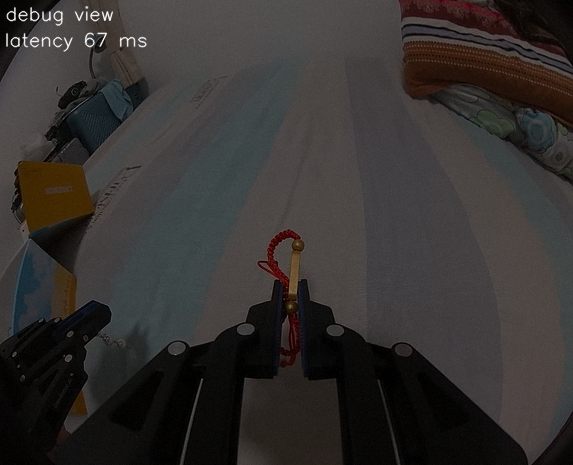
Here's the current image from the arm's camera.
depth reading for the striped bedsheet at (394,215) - 233 mm.
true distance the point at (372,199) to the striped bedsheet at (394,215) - 34 mm.
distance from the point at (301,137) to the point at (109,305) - 402 mm.
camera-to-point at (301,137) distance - 370 mm.
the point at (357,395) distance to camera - 45 mm.
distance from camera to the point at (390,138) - 345 mm.
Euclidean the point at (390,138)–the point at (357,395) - 401 mm.
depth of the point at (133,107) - 807 mm.
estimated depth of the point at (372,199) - 252 mm.
